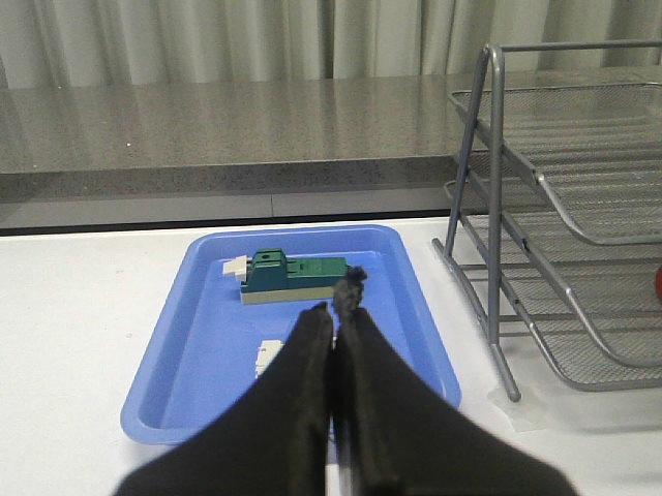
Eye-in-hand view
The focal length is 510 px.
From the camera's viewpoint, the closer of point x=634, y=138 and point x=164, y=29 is point x=634, y=138.
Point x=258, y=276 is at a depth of 21.4 inches.
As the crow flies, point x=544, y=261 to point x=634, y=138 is 10.1 inches.
